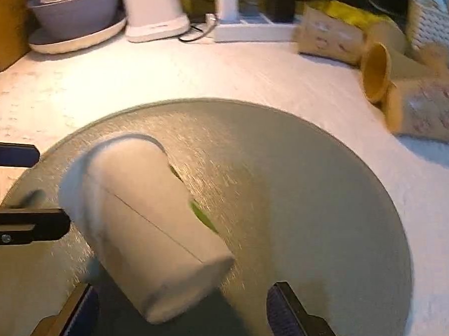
Does the cup seen at (121, 192) measure less than 0.02 m from side to side? (Y/N)
Answer: N
What's the distance from my viewpoint to the lavender bowl, in metres? Number only.
Answer: 0.39
Determine whether the cup seen at (121, 192) or the lamp is closer to the camera.
Answer: cup
What's the overall length of the cup seen at (121, 192), in metres? Number only.
Answer: 0.09
Please tell me the depth of the white textured cloth as seen from the camera. In metres, please. Number only.
Answer: 0.36
